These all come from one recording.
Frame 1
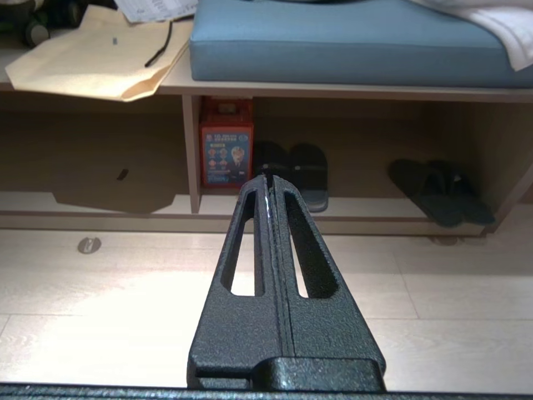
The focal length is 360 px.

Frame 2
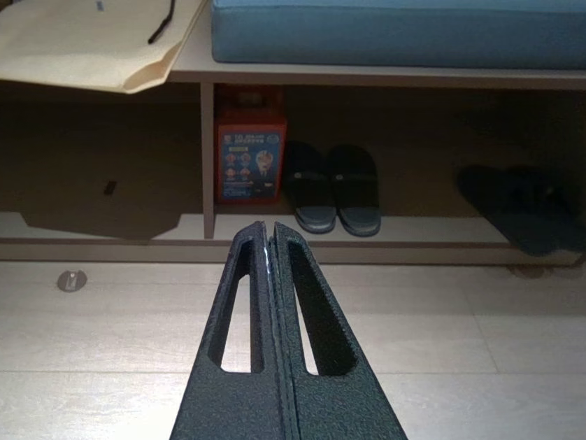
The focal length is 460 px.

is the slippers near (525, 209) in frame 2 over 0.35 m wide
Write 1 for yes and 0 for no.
0

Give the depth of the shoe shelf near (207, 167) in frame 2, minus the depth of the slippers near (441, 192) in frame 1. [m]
-0.200 m.

